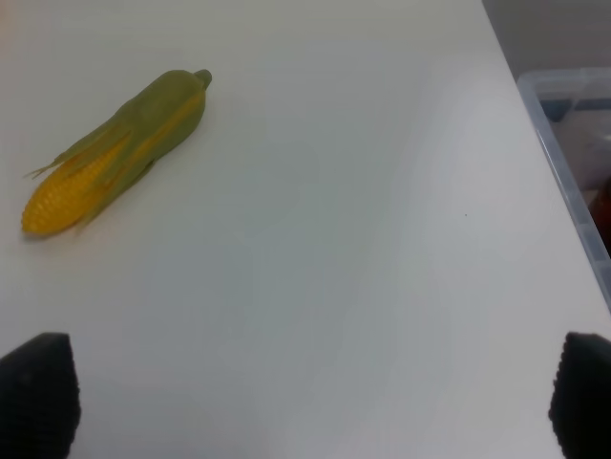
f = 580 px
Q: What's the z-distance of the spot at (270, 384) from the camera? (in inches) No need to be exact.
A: About 15 inches from the camera.
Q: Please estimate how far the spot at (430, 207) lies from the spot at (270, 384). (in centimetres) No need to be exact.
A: 20 centimetres or so.
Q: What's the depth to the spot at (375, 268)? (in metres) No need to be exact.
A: About 0.44 metres.
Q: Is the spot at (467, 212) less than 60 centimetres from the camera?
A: Yes.
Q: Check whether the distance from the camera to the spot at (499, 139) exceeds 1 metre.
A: No.
